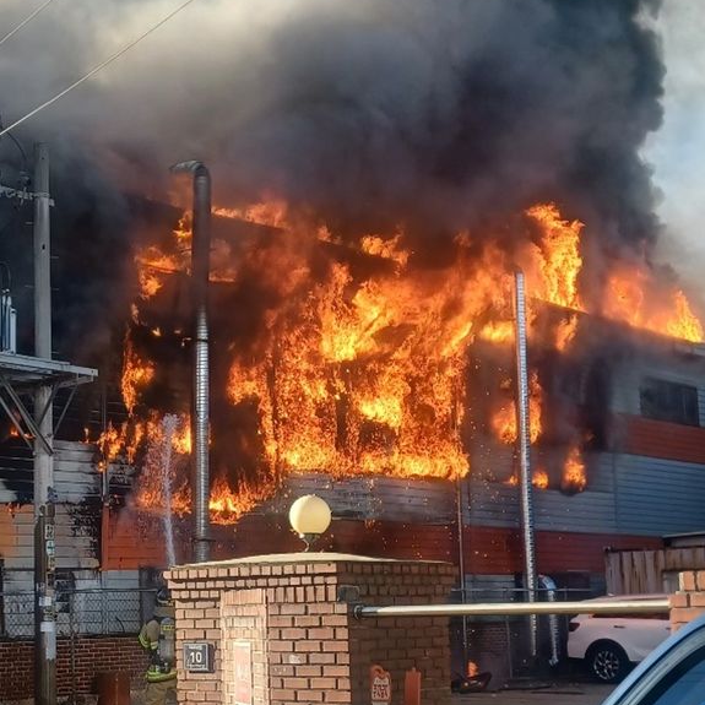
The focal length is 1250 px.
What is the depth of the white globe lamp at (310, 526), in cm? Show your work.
Opposite edges: (296, 498), (321, 536)
Physical size ≈ 21.1 cm
Apparent size = √((321 − 296)² + (536 − 498)²) = 45 px
Depth = focal length × physical size ÷ apparent size = 1250 × 21.1 ÷ 45 = 586.1 cm
